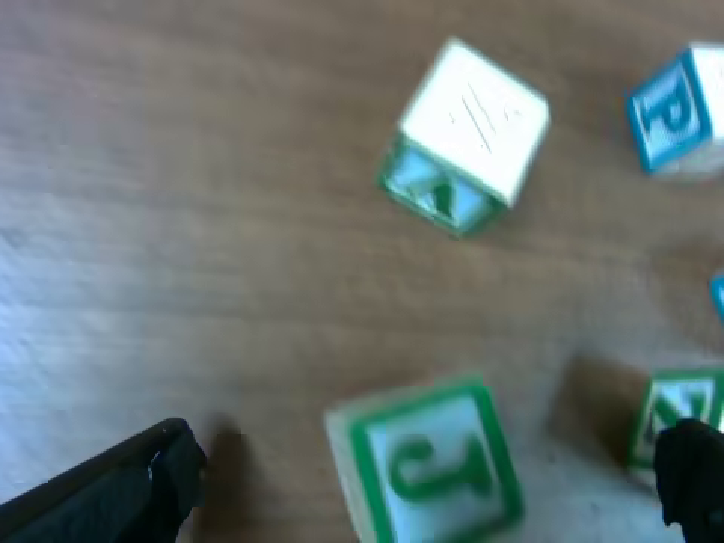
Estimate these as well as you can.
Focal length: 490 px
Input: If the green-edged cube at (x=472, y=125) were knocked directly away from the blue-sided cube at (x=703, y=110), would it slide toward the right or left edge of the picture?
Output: left
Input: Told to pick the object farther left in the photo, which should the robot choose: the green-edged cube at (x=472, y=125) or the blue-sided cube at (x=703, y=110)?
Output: the green-edged cube
